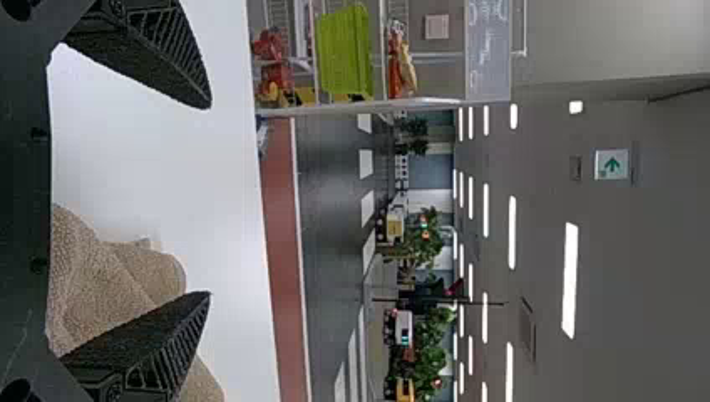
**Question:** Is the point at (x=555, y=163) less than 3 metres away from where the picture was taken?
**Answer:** No.

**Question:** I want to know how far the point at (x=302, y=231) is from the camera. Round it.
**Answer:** Around 3.4 metres.

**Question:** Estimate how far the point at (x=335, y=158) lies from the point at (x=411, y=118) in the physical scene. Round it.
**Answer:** Around 4.7 metres.

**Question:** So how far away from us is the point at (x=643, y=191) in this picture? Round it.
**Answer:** Around 2.7 metres.

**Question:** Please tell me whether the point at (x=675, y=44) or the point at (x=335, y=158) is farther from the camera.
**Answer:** The point at (x=335, y=158).

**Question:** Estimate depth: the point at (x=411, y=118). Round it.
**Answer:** Around 9.0 metres.

